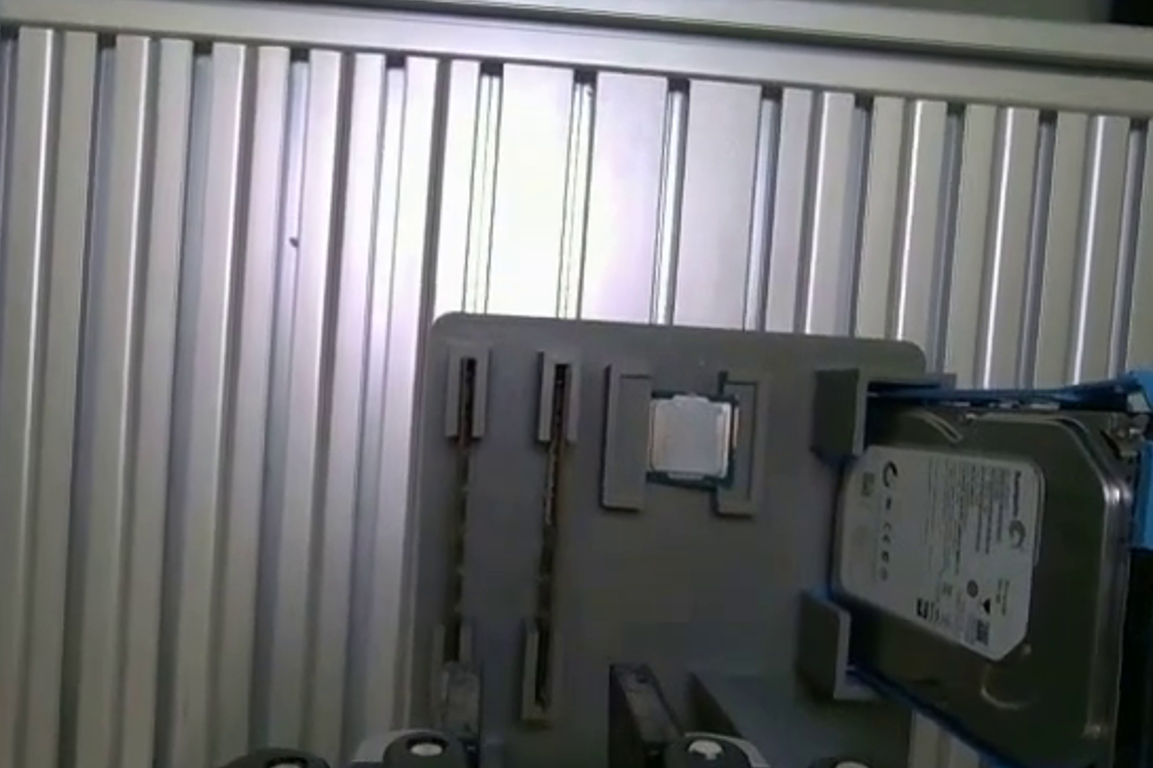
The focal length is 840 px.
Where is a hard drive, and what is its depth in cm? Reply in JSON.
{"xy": [965, 568], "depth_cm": 25.7}
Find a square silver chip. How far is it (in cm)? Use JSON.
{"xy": [694, 436], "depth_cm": 33.6}
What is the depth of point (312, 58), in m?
0.34
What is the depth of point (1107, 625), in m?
0.20
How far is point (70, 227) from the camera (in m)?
0.34
